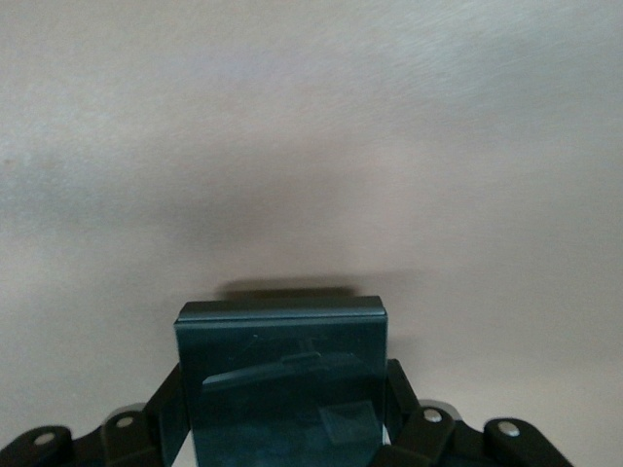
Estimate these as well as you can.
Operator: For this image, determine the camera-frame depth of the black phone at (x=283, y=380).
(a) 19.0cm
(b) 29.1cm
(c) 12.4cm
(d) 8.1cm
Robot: (c)
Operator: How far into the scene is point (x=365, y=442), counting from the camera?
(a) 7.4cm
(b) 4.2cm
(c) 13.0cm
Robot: (c)
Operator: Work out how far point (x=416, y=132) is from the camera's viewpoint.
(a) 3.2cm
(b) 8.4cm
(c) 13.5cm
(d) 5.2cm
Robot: (c)
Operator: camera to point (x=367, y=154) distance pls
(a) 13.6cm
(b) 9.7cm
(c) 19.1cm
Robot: (a)
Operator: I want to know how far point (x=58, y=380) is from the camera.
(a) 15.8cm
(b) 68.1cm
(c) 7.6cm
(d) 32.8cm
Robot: (a)
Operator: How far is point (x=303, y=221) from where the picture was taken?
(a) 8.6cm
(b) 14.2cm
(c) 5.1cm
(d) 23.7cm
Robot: (b)
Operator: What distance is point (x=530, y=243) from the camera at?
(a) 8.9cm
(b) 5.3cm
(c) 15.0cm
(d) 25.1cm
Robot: (c)
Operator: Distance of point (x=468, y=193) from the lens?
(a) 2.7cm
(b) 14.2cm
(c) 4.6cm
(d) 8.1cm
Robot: (b)
